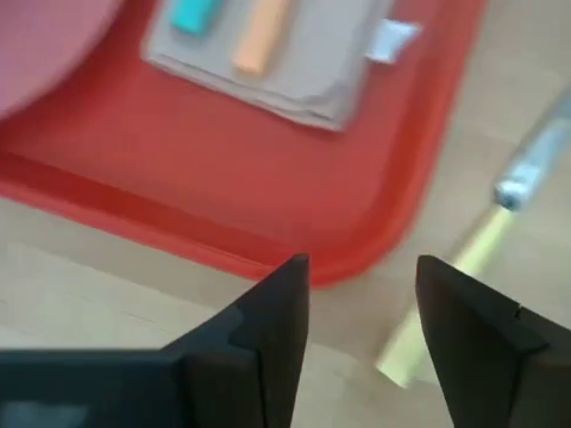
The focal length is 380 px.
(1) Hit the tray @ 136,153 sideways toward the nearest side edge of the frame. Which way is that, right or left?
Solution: left
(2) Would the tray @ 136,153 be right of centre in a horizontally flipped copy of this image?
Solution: yes
